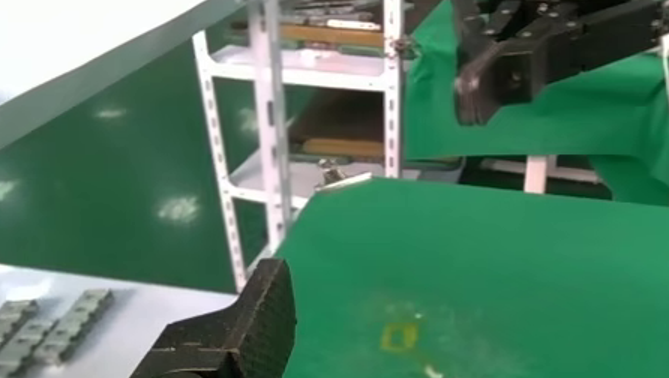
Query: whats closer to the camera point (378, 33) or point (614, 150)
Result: Point (614, 150).
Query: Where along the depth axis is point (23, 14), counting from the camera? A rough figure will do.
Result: 0.5 meters.
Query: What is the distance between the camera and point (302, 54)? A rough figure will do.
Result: 1.6 meters.
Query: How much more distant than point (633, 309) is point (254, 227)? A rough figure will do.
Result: 1.6 meters.
